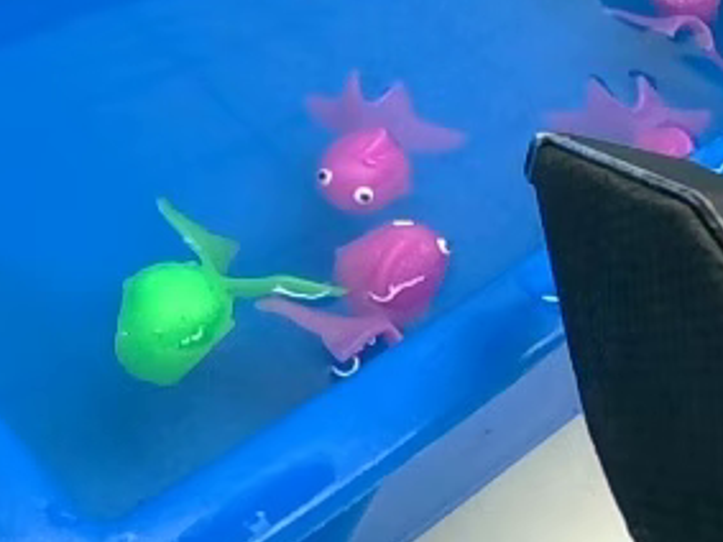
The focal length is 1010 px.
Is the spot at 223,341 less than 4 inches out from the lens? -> No
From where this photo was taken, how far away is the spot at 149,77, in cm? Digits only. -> 21.7
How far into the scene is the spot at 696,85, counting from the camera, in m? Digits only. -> 0.237
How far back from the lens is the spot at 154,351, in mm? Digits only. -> 159
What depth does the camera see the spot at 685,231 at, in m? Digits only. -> 0.075
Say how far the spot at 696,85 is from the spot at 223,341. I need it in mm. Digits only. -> 130
